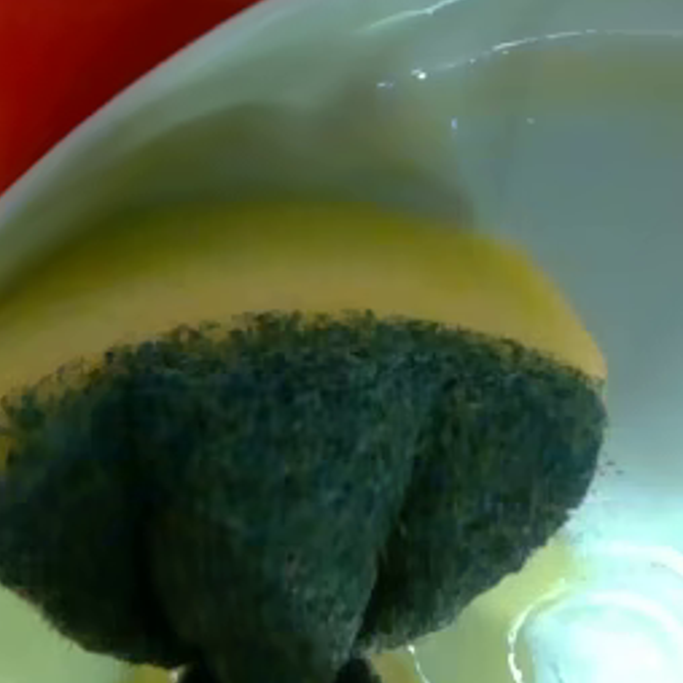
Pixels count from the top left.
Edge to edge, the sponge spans 54 millimetres.
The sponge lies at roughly 71 millimetres from the camera.
